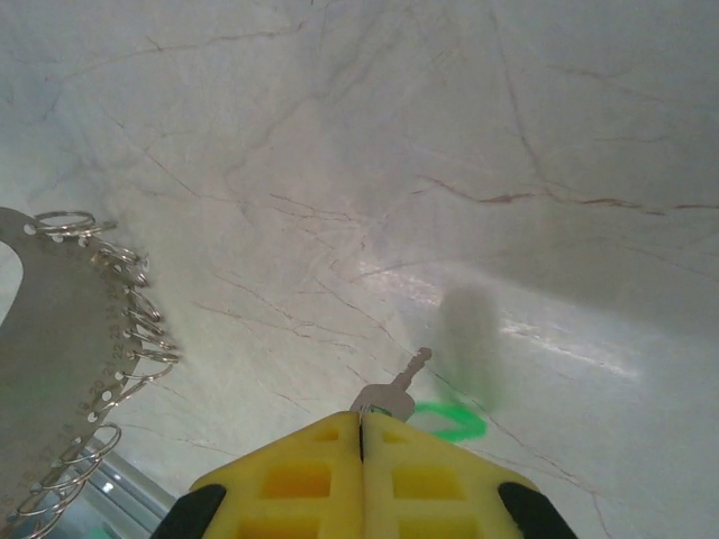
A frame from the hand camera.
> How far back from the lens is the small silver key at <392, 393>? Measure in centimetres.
12
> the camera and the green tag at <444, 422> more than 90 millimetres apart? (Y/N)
Y.
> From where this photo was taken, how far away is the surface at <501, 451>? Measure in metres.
0.14
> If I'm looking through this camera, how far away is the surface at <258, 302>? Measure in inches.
7
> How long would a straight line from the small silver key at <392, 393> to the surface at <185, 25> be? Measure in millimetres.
132
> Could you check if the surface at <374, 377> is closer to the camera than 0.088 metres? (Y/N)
N.
